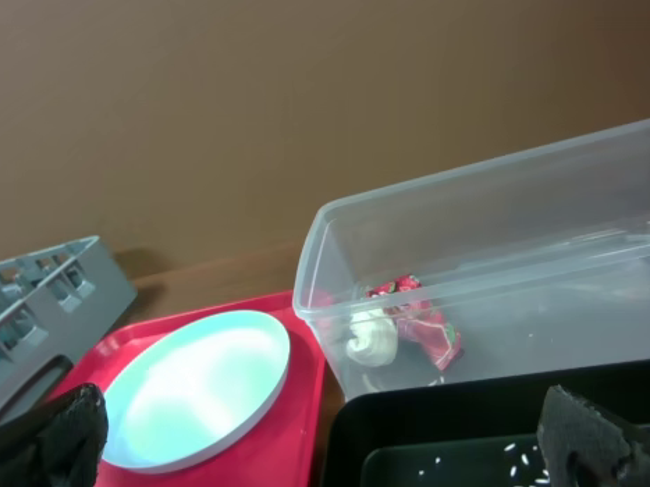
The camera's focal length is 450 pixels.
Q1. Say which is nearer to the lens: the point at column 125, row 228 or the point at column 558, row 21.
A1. The point at column 558, row 21 sits closer.

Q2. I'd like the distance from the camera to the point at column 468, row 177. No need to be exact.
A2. About 40 centimeters from the camera.

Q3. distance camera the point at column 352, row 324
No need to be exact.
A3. Maybe 29 centimeters.

